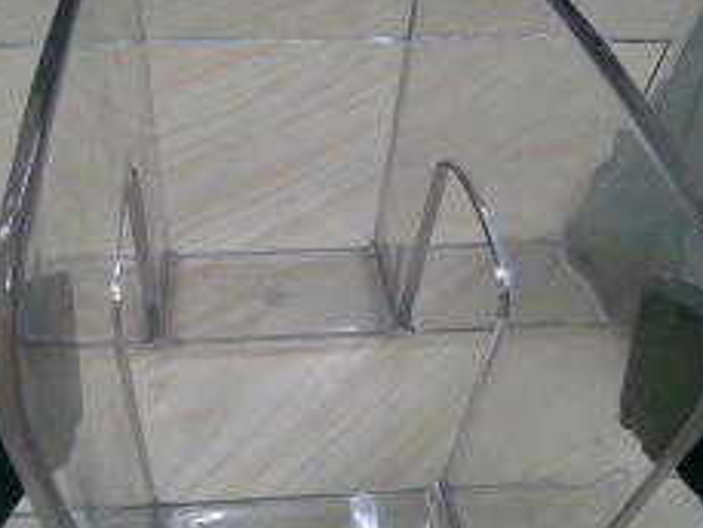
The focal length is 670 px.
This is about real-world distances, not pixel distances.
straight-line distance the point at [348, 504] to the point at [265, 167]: 15.6 cm.
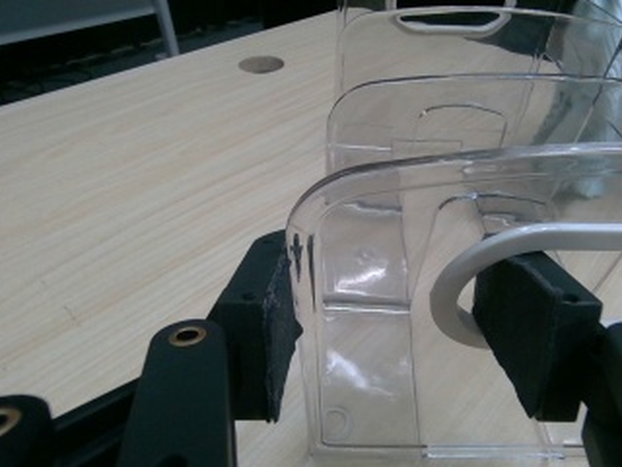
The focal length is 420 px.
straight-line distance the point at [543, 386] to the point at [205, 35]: 260.2 cm.
